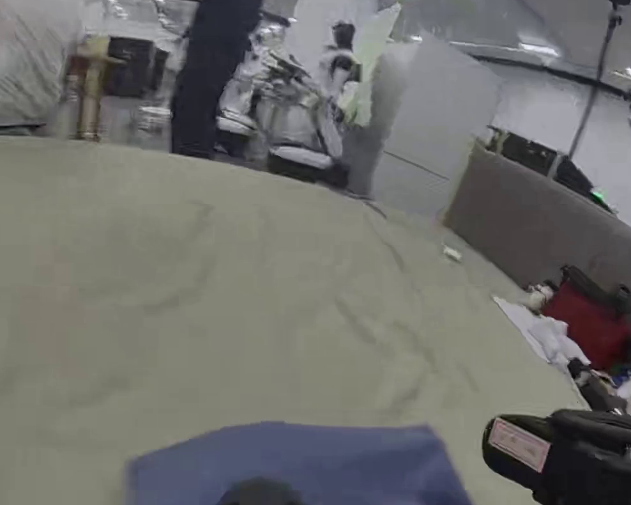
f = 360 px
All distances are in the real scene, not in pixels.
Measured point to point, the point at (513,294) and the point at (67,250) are 40.7 inches apart.
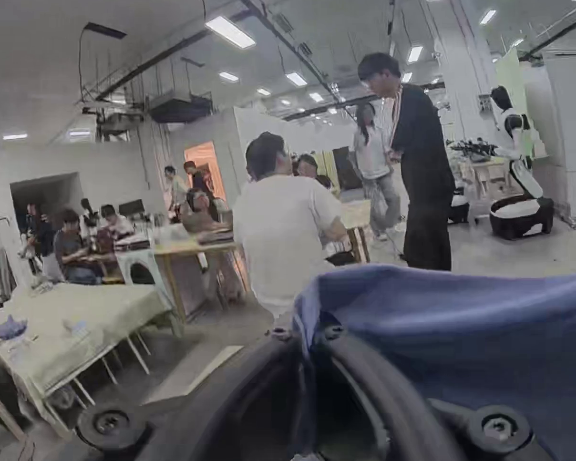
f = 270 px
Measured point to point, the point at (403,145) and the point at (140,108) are 270.7 inches apart.
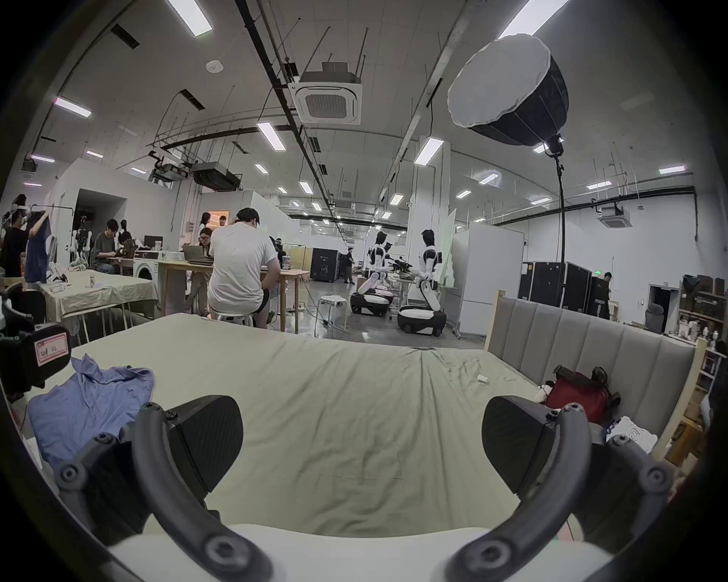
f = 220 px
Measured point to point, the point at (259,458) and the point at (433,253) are 116.4 inches apart.
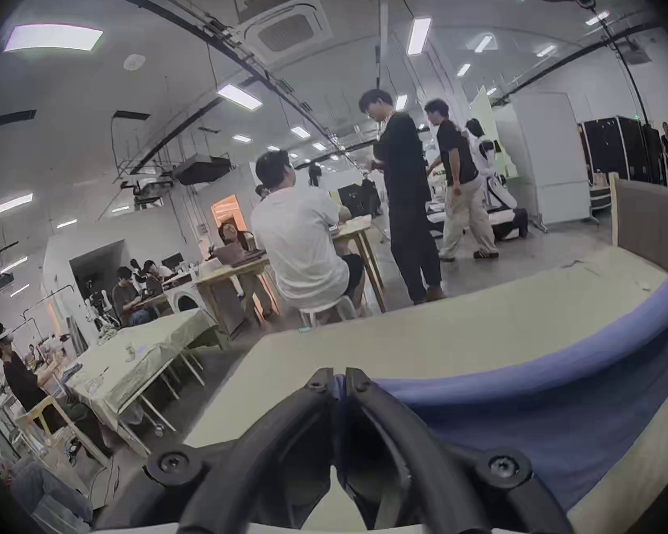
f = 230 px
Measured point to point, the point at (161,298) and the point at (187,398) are 56.4 inches apart.
